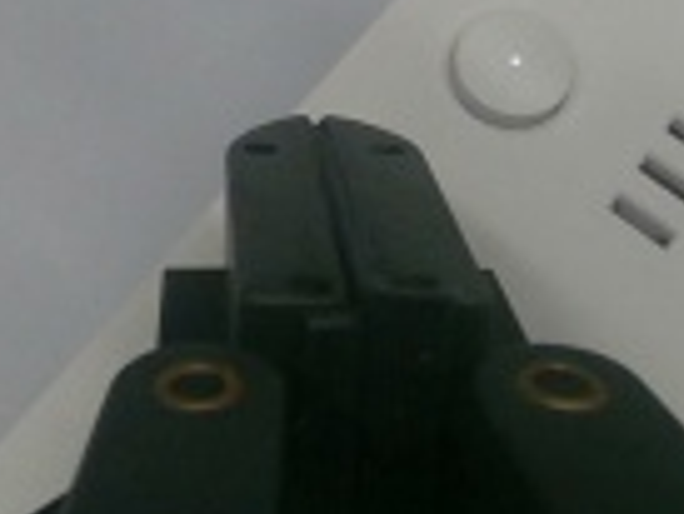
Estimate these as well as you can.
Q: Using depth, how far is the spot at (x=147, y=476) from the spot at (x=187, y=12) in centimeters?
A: approx 11.2 cm
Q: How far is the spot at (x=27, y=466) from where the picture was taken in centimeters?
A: Looks like 9.7 cm.
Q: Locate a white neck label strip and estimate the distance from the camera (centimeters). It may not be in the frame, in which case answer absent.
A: absent
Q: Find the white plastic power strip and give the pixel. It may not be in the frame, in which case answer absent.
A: (x=661, y=217)
